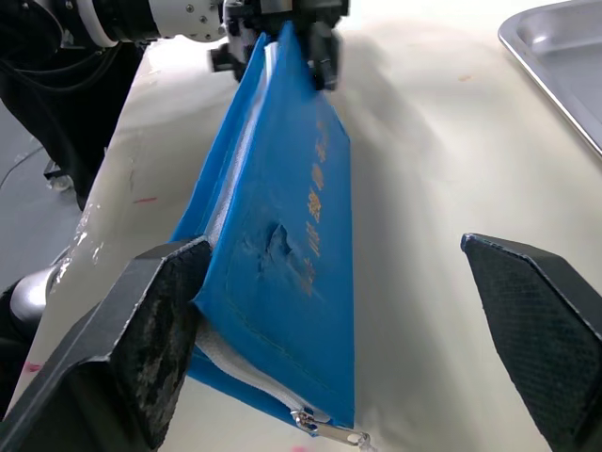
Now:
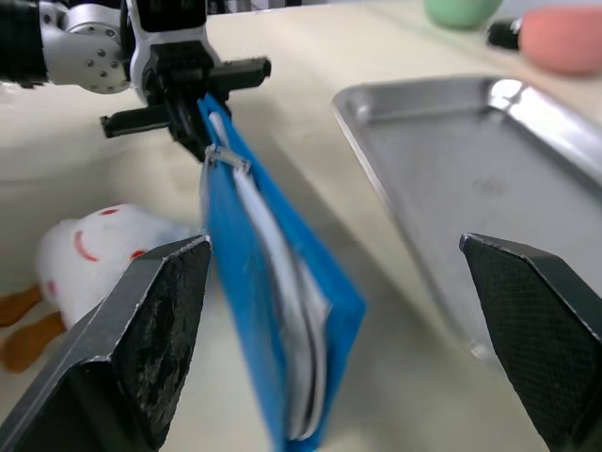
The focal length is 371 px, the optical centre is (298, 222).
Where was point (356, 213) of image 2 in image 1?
[543, 163]
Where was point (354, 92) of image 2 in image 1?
[528, 17]
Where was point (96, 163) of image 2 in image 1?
hidden
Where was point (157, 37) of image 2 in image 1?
out of view
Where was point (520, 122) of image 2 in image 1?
out of view
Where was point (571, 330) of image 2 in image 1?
on the gripper
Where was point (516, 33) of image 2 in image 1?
out of view
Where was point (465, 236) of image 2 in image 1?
on the gripper
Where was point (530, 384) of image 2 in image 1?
on the gripper
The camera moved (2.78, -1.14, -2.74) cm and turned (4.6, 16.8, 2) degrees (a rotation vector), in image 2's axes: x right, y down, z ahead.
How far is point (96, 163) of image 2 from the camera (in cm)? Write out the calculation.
In image 1: hidden, so can't triangulate
Depth ≈ 30.5 cm
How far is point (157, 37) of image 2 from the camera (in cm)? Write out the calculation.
In image 1: out of view, so can't triangulate
Depth ≈ 24.1 cm
